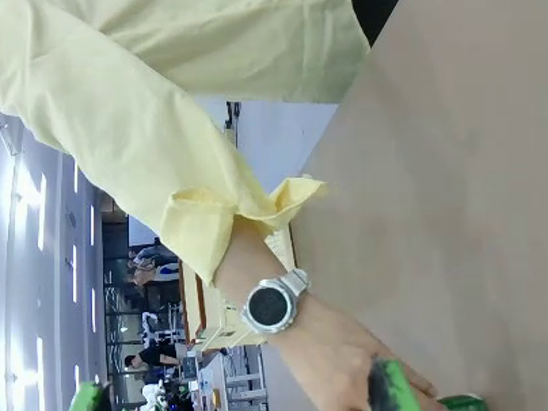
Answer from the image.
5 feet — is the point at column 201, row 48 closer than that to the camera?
yes

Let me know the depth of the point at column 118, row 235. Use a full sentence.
The distance from the camera to the point at column 118, row 235 comes out to 17.7 feet.

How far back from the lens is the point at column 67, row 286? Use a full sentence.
Looking through the camera, the point at column 67, row 286 is about 16.7 feet away.

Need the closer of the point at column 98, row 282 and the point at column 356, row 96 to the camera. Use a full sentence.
Of the two, the point at column 98, row 282 and the point at column 356, row 96, the one nearest the camera is the point at column 356, row 96.

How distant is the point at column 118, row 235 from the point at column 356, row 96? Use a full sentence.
As the crow flies, the point at column 356, row 96 to the point at column 118, row 235 is 16.7 feet.

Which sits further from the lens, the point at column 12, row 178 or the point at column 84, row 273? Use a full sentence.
Comparing the point at column 84, row 273 with the point at column 12, row 178, the object at greater depth is the point at column 84, row 273.

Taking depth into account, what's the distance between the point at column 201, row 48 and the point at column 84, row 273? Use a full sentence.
The segment joining the point at column 201, row 48 and the point at column 84, row 273 has a length of 16.6 feet.

